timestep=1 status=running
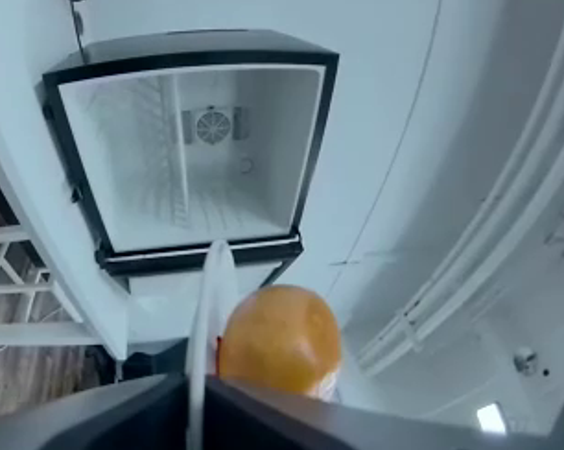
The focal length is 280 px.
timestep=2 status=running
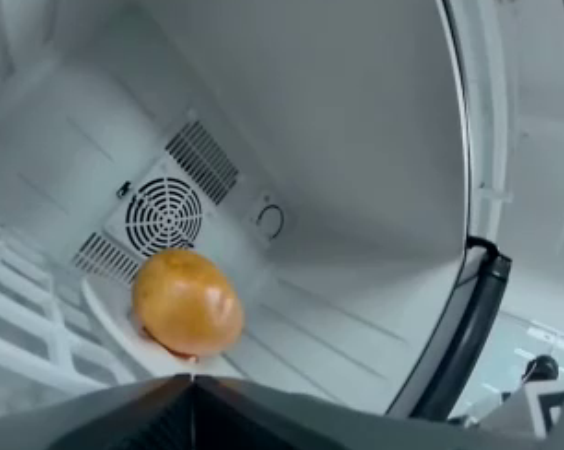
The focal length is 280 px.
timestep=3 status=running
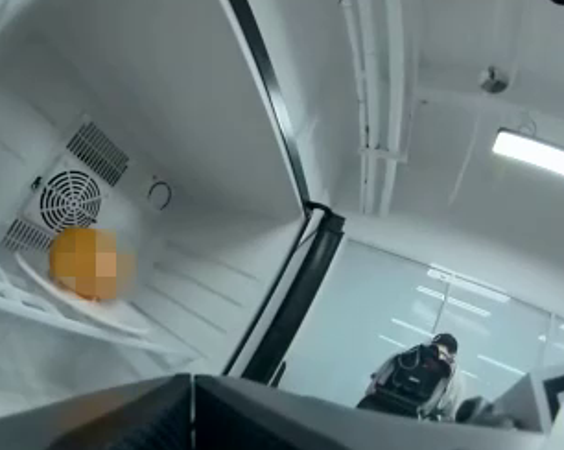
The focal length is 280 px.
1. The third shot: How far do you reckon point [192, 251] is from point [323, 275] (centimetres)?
About 19.1 cm.
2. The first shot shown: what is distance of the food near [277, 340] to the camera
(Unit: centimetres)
Roughly 13.6 cm.
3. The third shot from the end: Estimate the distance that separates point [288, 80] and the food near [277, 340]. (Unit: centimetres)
My estimate is 52.2 cm.
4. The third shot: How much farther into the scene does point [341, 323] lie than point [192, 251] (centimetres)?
About 235.8 cm further away.
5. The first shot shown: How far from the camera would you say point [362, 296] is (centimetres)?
It's 267.4 cm away.
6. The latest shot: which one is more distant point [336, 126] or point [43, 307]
The more distant is point [336, 126].
